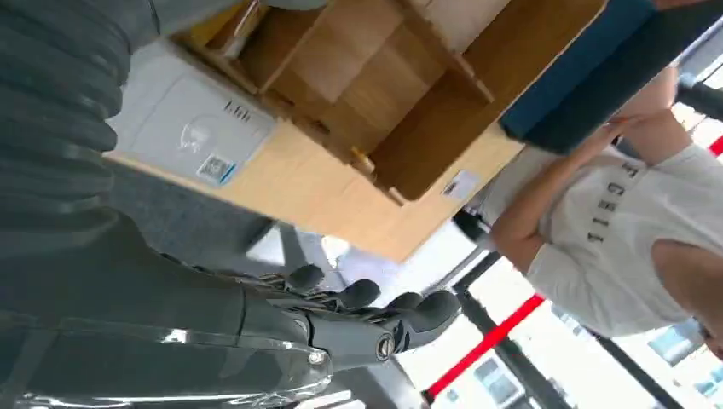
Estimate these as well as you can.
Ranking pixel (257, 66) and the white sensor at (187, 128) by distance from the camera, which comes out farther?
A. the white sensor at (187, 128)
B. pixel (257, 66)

A

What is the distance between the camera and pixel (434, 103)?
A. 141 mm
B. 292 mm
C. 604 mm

B

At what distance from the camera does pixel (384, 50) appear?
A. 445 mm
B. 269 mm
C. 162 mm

B

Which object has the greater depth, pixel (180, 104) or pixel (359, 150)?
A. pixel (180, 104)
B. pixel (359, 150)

B

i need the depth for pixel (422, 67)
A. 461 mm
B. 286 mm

B

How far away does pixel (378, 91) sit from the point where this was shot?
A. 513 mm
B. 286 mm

B

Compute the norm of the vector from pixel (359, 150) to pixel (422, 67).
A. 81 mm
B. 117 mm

A

